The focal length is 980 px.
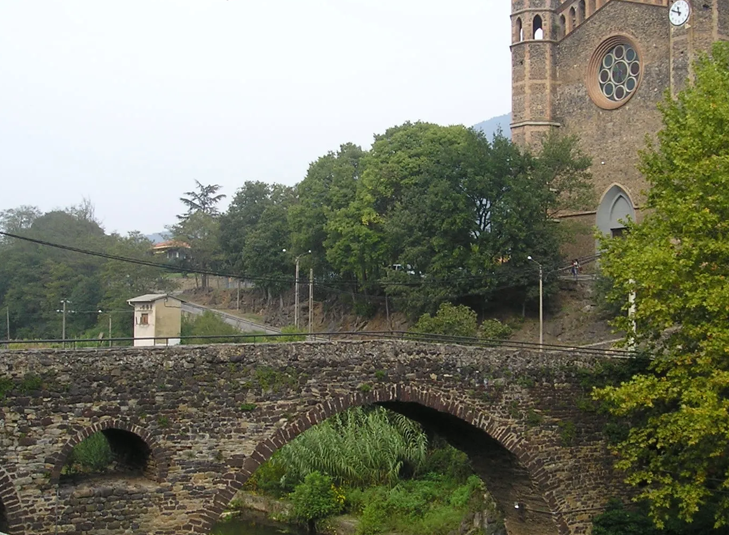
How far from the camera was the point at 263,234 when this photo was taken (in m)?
46.9

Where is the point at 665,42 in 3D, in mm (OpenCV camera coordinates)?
(11021, -8230, 35889)

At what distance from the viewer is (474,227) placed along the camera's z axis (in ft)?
110

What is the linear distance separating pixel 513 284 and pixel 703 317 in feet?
62.2

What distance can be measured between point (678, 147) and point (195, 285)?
44850 millimetres

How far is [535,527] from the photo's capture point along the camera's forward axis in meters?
17.5

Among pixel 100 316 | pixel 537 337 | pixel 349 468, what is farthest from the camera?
pixel 100 316

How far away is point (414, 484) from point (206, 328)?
14.9 m

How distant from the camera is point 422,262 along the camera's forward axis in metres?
33.9

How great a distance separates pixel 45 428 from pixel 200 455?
225 cm

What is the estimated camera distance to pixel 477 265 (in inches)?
1280

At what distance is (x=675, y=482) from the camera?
1476 cm

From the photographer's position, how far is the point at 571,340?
32.3 metres

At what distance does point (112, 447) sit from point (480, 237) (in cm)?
2026

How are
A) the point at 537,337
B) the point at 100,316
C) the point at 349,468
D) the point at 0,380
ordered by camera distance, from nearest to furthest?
1. the point at 0,380
2. the point at 349,468
3. the point at 537,337
4. the point at 100,316

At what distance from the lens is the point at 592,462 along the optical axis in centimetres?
1717

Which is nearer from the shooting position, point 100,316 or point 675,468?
point 675,468

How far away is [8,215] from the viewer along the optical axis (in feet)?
207

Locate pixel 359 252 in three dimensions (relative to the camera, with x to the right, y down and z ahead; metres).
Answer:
(-0.20, -0.58, 37.11)

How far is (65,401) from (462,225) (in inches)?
836

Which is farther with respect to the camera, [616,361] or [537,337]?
[537,337]

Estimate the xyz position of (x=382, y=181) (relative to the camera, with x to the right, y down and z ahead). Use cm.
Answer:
(67, -328, 3758)

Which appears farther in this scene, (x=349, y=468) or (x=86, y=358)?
(x=349, y=468)
